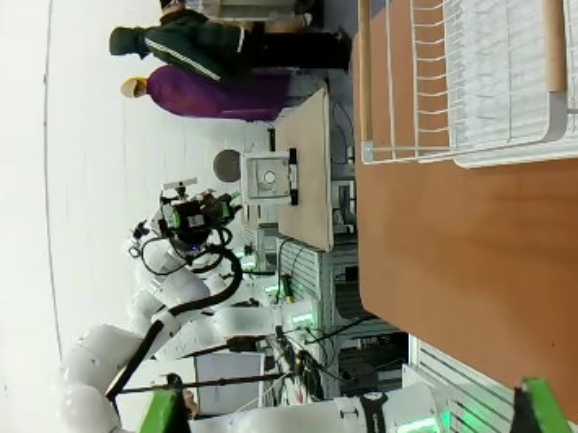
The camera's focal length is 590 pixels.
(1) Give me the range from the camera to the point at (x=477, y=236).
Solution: 74.6 centimetres
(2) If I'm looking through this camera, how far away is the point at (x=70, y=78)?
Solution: 417.4 centimetres
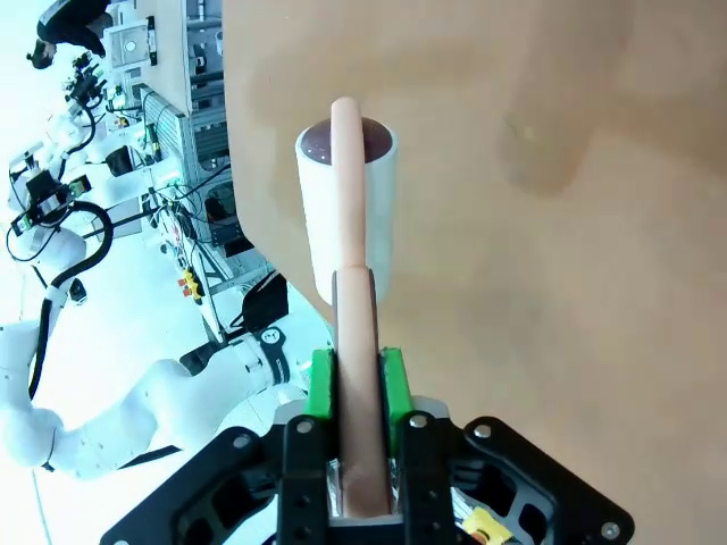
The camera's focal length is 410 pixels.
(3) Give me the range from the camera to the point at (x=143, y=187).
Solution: 153.5 centimetres
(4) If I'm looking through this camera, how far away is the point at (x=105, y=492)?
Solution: 220.9 centimetres
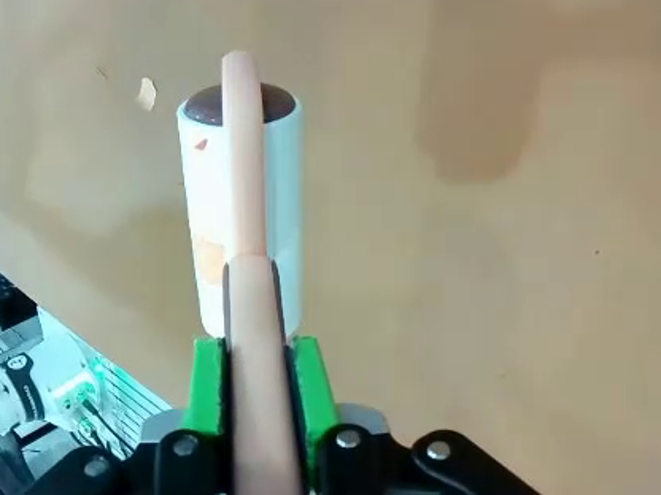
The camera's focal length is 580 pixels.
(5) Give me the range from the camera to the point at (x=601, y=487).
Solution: 30.2 centimetres
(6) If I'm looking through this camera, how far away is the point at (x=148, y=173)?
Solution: 48.5 centimetres
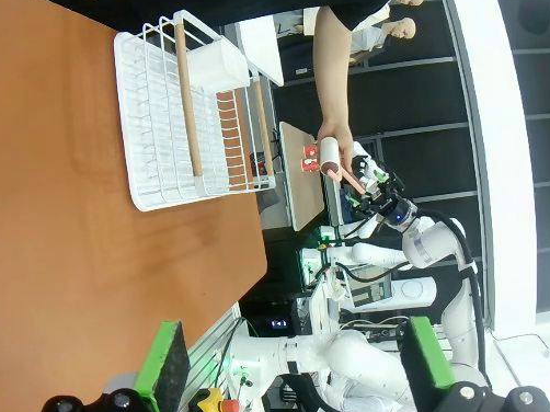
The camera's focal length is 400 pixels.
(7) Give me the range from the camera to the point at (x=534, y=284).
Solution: 342.2 centimetres
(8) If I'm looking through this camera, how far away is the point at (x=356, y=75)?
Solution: 363.0 centimetres
